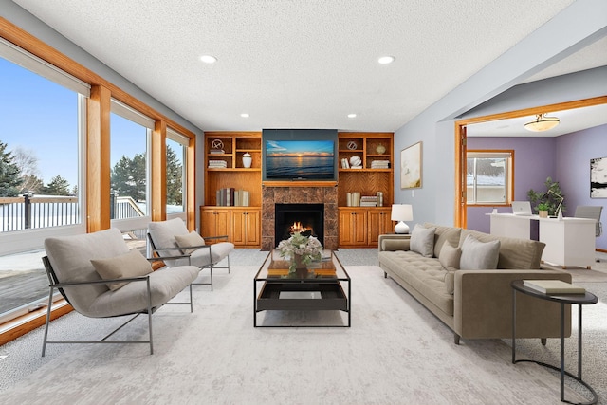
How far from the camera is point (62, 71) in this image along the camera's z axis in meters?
3.05

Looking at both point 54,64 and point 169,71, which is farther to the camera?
point 169,71

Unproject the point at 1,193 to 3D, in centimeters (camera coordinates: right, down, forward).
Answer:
(-243, -8, 258)

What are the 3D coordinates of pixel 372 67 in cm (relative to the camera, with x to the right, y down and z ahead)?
(77, -151, 360)

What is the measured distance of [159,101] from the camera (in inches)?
194

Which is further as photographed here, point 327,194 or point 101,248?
point 327,194

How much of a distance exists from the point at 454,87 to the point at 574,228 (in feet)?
9.79

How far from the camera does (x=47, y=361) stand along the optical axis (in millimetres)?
2154

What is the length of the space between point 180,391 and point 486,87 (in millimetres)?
3971

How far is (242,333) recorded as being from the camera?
8.57ft

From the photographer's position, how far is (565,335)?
2.23m

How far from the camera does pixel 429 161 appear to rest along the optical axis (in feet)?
17.0

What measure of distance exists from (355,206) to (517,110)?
3594 millimetres

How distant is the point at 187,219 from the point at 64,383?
15.4 feet

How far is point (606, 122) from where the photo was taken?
653cm

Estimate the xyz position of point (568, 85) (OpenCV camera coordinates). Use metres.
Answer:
(3.07, -1.35, 3.71)

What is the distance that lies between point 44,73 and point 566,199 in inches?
386

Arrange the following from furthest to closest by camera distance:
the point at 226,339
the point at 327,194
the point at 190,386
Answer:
1. the point at 327,194
2. the point at 226,339
3. the point at 190,386

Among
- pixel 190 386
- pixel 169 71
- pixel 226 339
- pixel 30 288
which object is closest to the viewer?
pixel 190 386

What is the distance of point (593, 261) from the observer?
4945mm

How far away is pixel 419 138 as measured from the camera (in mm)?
5586

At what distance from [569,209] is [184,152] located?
879 centimetres

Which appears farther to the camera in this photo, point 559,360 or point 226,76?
point 226,76
